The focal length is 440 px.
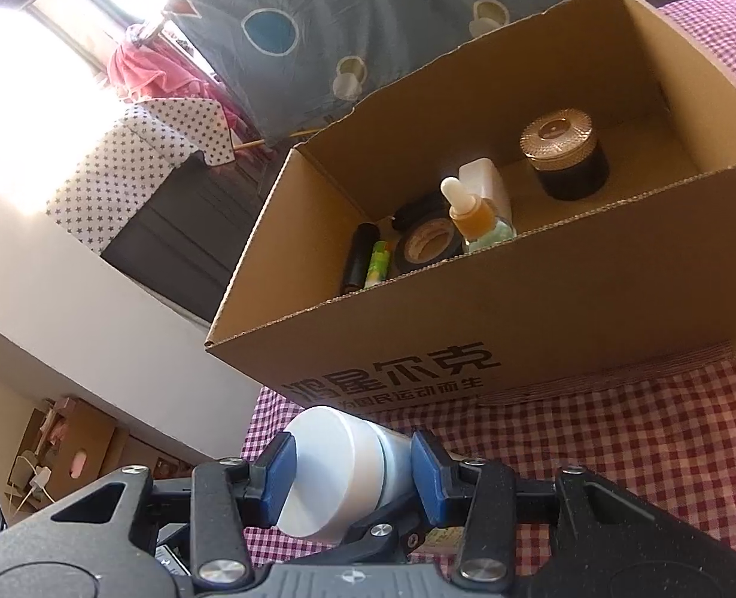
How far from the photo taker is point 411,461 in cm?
13.0

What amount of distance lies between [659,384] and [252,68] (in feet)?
5.57

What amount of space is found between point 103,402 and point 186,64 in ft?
4.61

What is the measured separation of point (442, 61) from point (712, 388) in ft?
0.88

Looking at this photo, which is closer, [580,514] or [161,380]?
[580,514]

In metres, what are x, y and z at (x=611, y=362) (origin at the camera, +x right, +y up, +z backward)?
(0.119, -0.028, -0.193)

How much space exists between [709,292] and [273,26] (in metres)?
1.62

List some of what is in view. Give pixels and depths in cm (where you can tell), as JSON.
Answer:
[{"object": "box", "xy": [537, 311], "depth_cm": 17.2}, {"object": "tape roll", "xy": [426, 245]}, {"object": "white block", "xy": [483, 182], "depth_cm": 28.2}]

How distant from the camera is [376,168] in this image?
374mm

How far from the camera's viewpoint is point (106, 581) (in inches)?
1.75

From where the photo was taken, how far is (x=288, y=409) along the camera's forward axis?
1.093 ft

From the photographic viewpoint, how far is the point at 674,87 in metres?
0.20

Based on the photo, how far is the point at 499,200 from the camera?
28.5 centimetres

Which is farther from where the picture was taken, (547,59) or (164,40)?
(164,40)

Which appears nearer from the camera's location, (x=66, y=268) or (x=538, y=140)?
(x=538, y=140)

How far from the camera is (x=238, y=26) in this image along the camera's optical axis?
4.461ft

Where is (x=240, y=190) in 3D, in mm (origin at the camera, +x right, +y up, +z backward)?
(-391, 341, -1321)

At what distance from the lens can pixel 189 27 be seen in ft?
4.49
